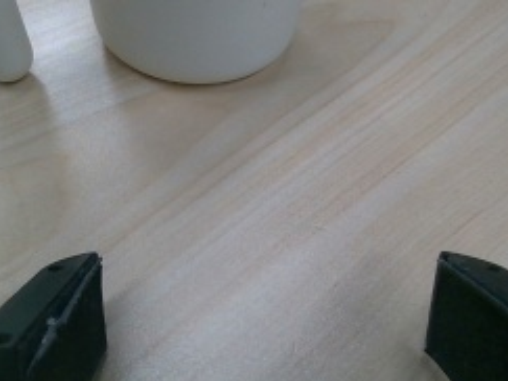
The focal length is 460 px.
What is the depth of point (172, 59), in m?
0.139
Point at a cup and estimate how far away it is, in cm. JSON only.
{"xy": [189, 40], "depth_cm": 13.2}
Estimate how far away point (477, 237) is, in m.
0.127
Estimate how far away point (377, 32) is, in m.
0.171
